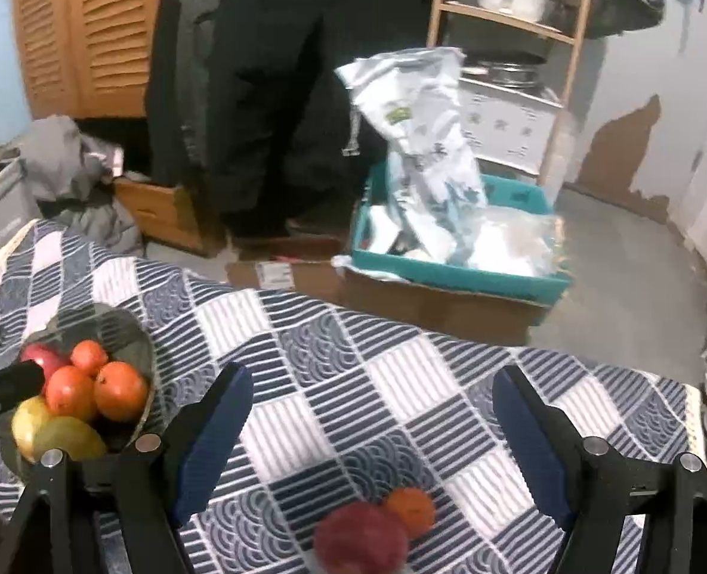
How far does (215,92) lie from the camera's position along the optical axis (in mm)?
500

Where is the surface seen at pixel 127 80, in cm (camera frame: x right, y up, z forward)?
(-54.2, 47.8, 64.8)

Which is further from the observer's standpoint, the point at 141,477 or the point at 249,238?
the point at 249,238

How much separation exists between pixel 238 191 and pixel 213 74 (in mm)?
217

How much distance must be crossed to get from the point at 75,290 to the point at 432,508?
536 millimetres

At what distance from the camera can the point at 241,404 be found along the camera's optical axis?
0.346ft

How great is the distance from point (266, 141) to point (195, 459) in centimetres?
61.8

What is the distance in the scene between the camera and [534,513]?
281mm

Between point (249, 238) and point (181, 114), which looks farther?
point (249, 238)

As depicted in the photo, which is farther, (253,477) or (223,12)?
(223,12)

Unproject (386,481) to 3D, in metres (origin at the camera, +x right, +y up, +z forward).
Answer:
(0.029, -0.184, 0.312)

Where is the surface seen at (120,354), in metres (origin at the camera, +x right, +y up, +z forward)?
(-0.288, -0.085, 0.383)

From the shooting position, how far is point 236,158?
0.588m

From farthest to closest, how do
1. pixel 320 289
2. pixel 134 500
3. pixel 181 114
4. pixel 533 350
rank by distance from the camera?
pixel 320 289 → pixel 181 114 → pixel 533 350 → pixel 134 500

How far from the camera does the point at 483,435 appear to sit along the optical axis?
0.341 meters

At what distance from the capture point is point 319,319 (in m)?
0.410

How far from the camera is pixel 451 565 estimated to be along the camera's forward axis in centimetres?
25.1

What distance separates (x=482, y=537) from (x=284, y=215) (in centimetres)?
83.4

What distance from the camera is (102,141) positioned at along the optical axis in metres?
0.859

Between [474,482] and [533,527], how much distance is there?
3.20 inches

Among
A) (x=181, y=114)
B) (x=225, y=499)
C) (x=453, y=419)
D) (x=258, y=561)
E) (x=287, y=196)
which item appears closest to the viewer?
(x=258, y=561)

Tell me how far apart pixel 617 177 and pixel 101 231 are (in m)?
2.012

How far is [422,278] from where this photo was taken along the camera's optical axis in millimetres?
545
